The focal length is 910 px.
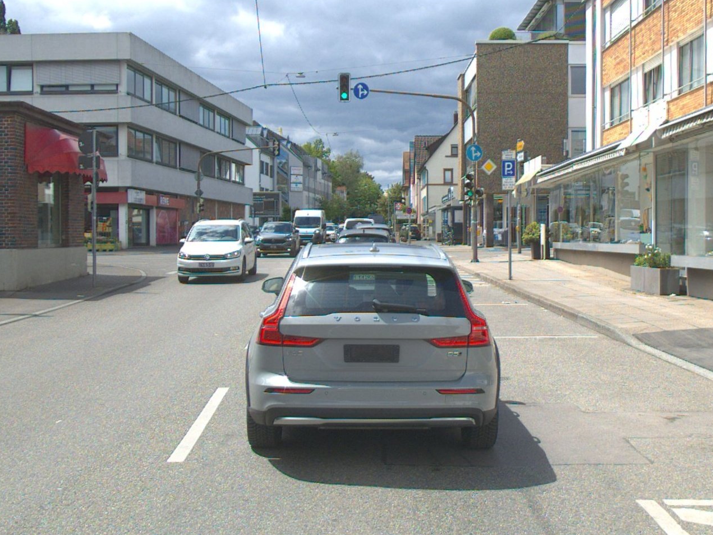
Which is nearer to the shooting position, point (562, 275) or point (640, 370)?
point (640, 370)

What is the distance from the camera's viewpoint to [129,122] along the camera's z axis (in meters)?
54.2

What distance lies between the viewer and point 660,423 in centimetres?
765

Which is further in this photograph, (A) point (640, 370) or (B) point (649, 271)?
(B) point (649, 271)

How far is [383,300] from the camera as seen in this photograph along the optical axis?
7.65 m

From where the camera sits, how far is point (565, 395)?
29.2 ft

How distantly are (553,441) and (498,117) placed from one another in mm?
44340

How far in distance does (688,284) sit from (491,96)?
33342 mm

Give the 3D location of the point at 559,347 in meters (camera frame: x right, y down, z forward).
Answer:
(2.76, 1.03, 12.24)

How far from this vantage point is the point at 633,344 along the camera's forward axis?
12496mm

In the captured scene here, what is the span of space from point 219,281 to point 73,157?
5.16 meters

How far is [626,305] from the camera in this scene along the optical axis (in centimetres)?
1616

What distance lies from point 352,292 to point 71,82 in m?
52.2

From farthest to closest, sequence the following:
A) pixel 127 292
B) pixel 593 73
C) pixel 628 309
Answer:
1. pixel 593 73
2. pixel 127 292
3. pixel 628 309

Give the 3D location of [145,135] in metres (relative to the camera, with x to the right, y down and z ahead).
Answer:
(-13.57, -8.11, 58.52)

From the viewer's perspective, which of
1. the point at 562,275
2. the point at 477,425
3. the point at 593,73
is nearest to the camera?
the point at 477,425

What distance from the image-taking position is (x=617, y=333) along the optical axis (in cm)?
1328

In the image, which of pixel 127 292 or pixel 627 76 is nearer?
pixel 127 292

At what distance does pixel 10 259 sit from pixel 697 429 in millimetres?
17739

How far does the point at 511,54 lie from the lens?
49.8 meters

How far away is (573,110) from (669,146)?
32391mm

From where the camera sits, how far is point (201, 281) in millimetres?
25409

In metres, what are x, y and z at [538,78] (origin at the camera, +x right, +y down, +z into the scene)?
(10.12, -9.99, 49.83)
